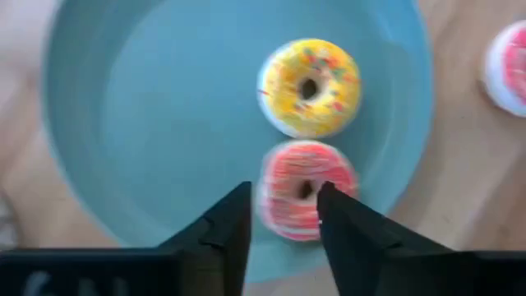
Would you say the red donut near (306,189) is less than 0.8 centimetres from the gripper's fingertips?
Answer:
No.
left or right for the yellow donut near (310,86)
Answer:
Right.
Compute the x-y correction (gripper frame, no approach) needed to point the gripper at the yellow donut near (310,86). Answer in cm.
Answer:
1.2 centimetres to the right, 4.0 centimetres up.
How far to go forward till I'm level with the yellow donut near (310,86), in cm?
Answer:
3.4 centimetres.
